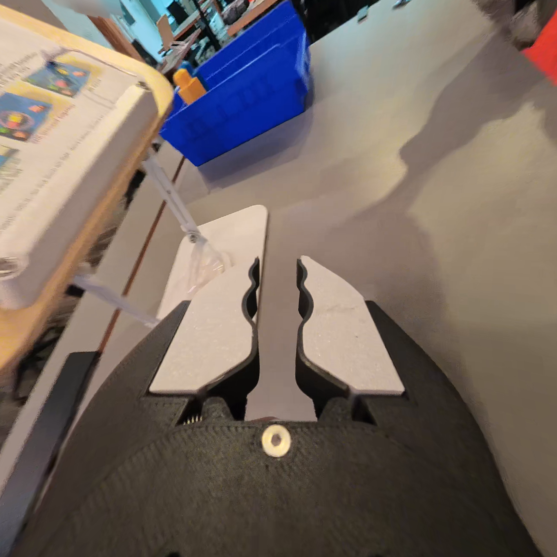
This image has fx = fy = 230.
<question>Tell me whether point (153, 345) is closer to the camera than point (243, 86).</question>
<answer>Yes.</answer>
<question>From the camera's viewpoint, is point (515, 158) closer in than point (110, 35)?</question>
<answer>Yes.</answer>
<question>By how much does the camera's distance to point (258, 327) exceed its distance to point (532, 460)?</question>
<answer>Around 123 mm, I think.</answer>
